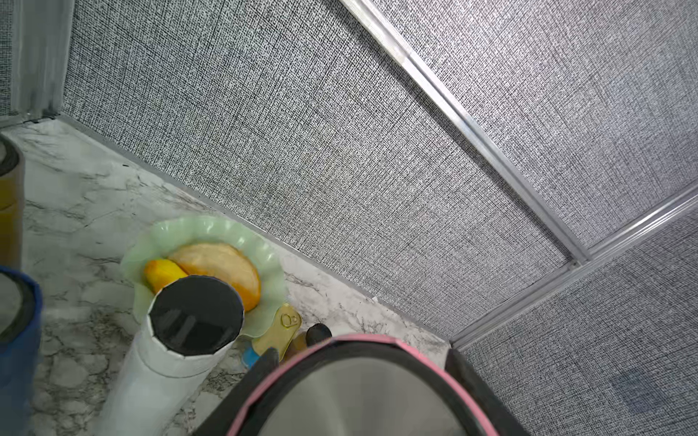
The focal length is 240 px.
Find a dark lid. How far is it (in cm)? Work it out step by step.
Position in the image: (197, 312)
Endpoints: (174, 282), (219, 348)
Span in the image = √((219 − 174)² + (348 − 282)²) = 80 px
Actual span ≈ 5.7 cm
Depth = focal length × actual span ÷ span in the image = 240 × 5.7 ÷ 80 = 17.1 cm
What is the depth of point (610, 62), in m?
0.450
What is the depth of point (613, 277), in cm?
62.6
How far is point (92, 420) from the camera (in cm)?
25.5
